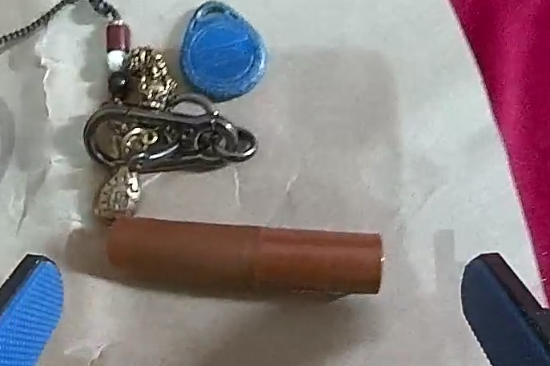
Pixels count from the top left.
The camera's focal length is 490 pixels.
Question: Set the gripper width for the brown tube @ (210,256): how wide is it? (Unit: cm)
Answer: Width-wise, the brown tube @ (210,256) comes in at 1.6 cm.

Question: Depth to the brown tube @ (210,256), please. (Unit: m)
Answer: The camera is separated from the brown tube @ (210,256) by 0.121 m.

